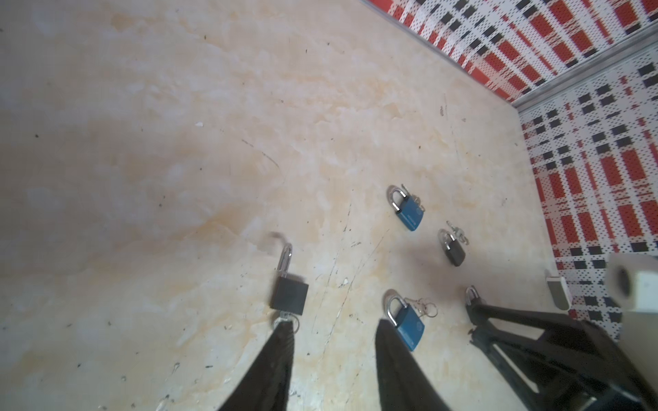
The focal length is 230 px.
The off-center distance of the padlock near [410, 210] from the gripper centerline is 4 inches to the right.
The axial distance from the jaws to the lock near [455, 253] is 9 inches.
Only counting the approach direction, the padlock near [410, 210] is forward of the fingertip plane by 9 inches.
